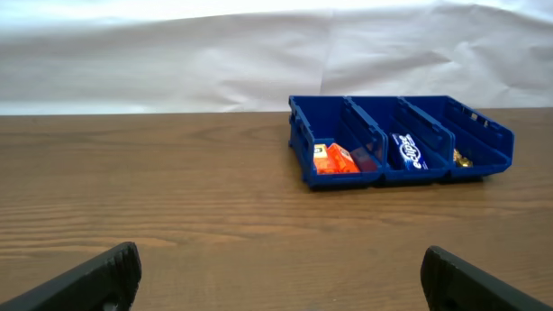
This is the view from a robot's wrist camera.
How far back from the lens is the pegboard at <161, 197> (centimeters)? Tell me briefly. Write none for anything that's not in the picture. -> none
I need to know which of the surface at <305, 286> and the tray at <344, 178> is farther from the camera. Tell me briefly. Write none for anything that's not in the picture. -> The tray at <344, 178>, it's more distant.
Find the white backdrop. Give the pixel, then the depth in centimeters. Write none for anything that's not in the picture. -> <174, 55>, 53.4 cm
